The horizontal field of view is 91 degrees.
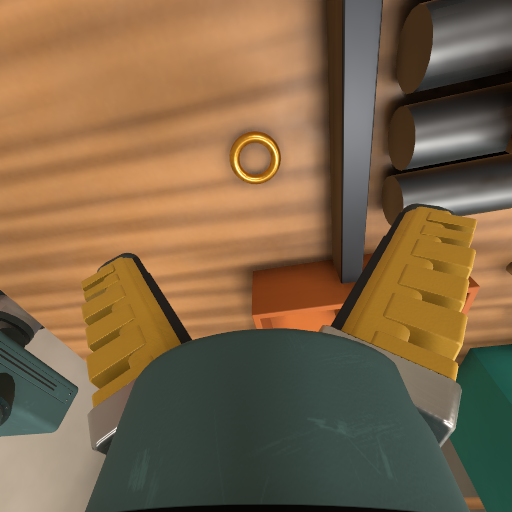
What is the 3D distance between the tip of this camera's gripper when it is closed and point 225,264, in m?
0.285

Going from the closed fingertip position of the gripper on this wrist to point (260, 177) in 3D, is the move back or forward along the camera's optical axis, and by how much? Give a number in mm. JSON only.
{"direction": "forward", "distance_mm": 182}

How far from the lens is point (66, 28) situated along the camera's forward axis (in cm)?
22.7

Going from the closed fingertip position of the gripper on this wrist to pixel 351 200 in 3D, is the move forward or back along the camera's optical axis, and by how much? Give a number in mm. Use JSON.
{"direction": "forward", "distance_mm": 151}

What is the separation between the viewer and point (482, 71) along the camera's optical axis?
8.04 inches

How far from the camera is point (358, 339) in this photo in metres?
0.057

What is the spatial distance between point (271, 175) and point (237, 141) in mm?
54

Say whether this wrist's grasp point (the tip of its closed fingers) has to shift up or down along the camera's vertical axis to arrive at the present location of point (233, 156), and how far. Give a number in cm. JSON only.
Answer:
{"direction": "up", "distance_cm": 11.3}

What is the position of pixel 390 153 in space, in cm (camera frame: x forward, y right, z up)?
(28.1, 15.0, 11.4)

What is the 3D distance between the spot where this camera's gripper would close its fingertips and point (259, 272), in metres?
0.282

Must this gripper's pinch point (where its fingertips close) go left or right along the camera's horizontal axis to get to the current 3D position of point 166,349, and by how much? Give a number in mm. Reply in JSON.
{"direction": "left", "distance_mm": 29}

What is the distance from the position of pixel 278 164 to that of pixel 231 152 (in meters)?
0.055

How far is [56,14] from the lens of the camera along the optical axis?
0.221m

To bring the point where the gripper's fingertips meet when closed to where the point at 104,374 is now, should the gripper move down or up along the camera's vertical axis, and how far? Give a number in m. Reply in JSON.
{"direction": "down", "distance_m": 0.031}

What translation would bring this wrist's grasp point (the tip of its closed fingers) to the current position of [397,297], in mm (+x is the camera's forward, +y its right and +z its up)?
(-53, 32, -10)

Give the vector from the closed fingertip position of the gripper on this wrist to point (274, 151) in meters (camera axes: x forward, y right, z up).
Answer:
(0.162, 0.016, 0.117)

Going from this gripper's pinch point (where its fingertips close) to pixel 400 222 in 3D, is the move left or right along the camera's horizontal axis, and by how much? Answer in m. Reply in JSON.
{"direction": "right", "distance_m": 0.050}

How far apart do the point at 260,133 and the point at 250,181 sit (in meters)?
0.054

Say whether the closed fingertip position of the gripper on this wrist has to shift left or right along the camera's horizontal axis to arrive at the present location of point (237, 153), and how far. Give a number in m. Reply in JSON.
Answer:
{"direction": "left", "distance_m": 0.025}

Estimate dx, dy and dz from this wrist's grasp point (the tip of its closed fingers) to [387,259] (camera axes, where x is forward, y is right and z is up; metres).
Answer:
(-0.040, 0.037, -0.001)
